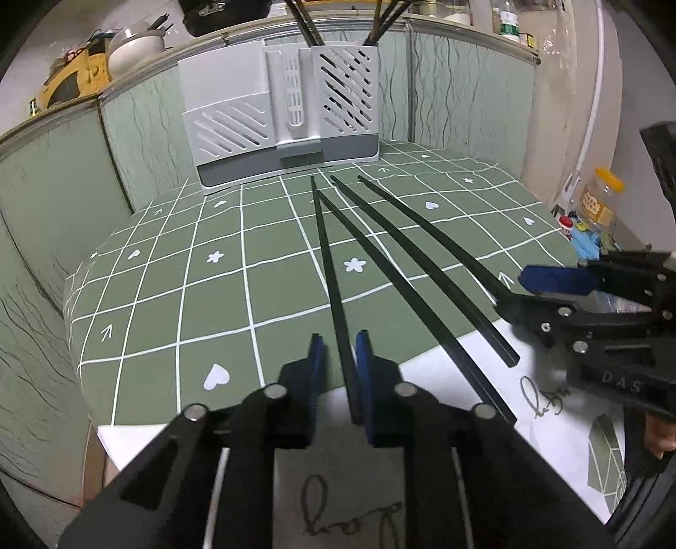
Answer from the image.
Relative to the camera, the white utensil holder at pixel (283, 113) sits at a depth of 25.4 cm.
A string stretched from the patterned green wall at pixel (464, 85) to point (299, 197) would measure 62.1 cm.
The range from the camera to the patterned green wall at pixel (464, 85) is 48.3 cm.
